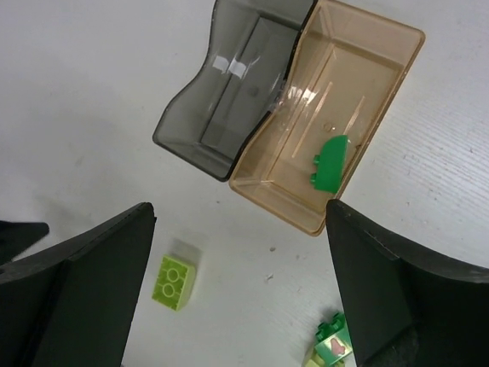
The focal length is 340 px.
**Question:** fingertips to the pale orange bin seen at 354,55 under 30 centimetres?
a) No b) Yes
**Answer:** b)

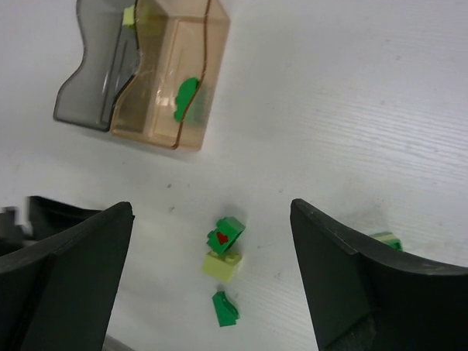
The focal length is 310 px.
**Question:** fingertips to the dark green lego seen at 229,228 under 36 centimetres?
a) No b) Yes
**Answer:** b)

